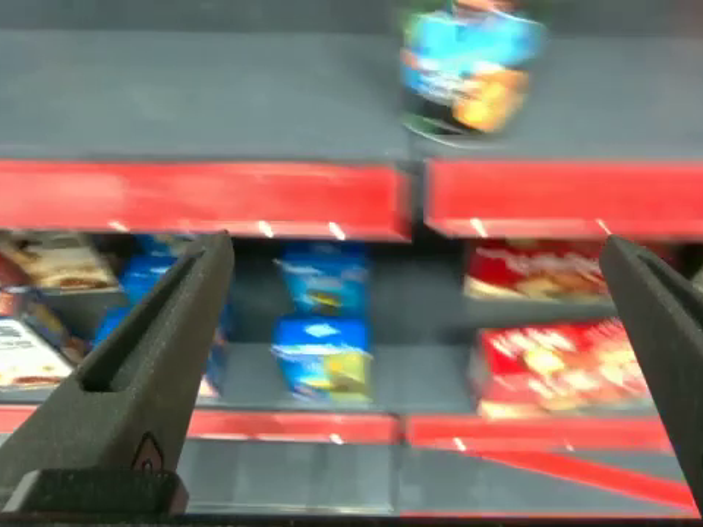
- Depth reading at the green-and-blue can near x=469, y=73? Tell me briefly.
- Close to 23.2cm.
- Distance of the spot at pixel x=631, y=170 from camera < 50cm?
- Yes
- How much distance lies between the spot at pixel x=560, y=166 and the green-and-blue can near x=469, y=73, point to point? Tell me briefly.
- The distance is about 7.3cm.
